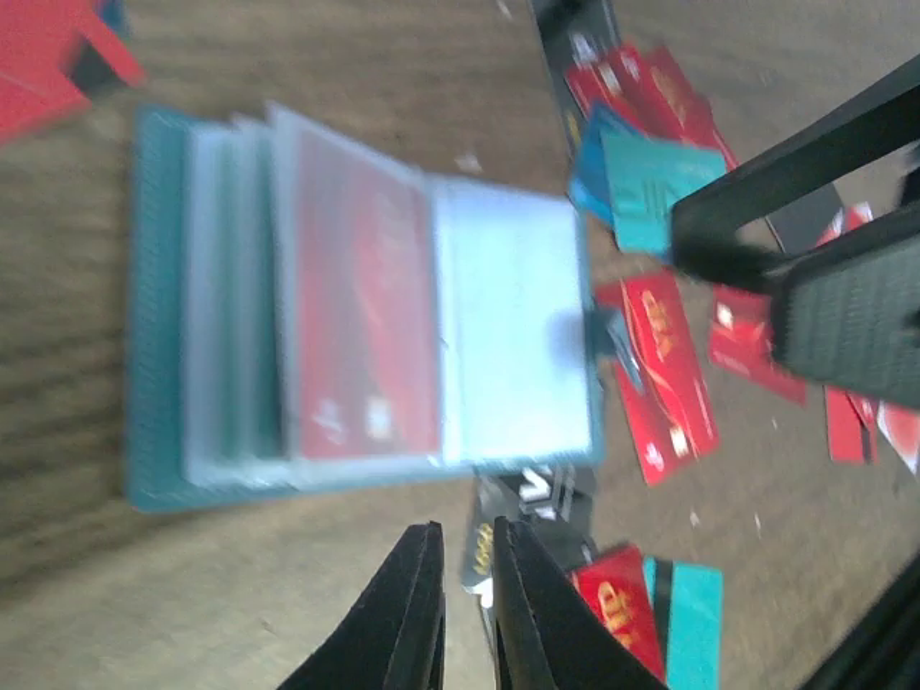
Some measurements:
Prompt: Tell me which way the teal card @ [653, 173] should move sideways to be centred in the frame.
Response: Left

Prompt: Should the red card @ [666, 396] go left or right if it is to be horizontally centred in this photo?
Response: Left

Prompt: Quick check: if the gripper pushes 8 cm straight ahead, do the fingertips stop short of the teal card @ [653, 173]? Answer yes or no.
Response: Yes

